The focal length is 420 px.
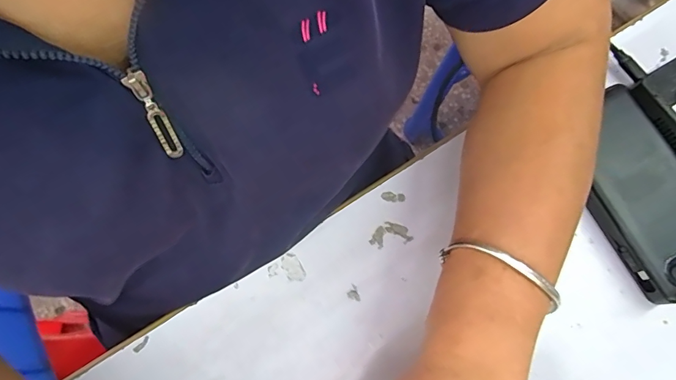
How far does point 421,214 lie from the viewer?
1.062 ft

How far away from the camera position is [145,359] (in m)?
0.301

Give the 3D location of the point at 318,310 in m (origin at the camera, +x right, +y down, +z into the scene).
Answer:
(-0.014, 0.089, 0.308)

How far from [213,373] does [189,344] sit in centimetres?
2.7

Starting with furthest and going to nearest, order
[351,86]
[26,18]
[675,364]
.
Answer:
[675,364], [351,86], [26,18]

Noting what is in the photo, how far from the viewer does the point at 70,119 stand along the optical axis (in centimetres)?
18.5

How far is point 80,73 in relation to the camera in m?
0.178

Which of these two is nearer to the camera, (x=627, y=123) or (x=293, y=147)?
(x=293, y=147)

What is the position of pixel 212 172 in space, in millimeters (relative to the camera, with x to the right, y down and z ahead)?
(-68, -9, 235)

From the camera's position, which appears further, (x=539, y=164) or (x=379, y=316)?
(x=379, y=316)

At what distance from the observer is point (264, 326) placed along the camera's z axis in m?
0.306

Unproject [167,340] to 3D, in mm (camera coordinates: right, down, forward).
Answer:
(-122, 108, 304)

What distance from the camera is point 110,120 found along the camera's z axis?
19.2 centimetres

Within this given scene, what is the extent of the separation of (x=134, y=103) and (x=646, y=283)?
13.41 inches

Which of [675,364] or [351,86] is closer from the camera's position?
[351,86]

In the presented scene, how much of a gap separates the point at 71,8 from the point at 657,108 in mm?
372

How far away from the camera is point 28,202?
19.1 centimetres

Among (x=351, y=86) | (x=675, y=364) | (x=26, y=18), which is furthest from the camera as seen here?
(x=675, y=364)

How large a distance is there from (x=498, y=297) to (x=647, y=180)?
0.184 meters

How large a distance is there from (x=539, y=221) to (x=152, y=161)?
198mm

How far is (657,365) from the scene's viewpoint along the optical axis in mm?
286

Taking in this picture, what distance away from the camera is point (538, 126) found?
228 mm

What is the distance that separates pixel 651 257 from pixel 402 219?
0.175m
